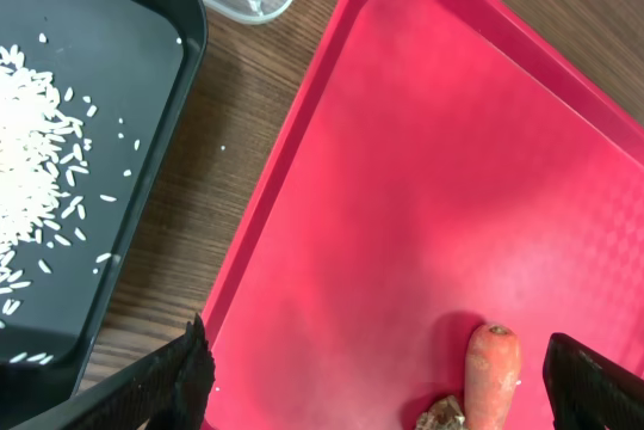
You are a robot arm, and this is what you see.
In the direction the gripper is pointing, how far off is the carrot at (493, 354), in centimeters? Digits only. 11.0
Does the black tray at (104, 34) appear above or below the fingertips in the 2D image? above
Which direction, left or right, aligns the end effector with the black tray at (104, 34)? left
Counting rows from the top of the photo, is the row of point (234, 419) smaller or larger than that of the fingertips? larger
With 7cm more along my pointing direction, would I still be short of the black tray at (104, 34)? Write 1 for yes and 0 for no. 1
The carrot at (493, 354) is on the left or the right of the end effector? right
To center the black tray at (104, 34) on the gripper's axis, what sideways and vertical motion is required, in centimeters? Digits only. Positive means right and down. -11.5, -7.0
